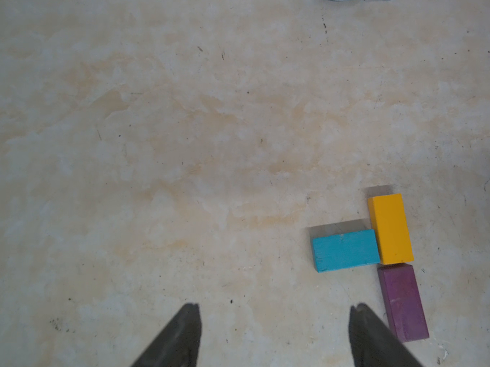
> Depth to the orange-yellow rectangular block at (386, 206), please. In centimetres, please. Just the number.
23.3
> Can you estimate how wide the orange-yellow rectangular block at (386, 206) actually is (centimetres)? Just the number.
3.0
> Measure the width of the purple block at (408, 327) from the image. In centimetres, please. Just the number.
3.2
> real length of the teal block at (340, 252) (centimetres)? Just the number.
5.9
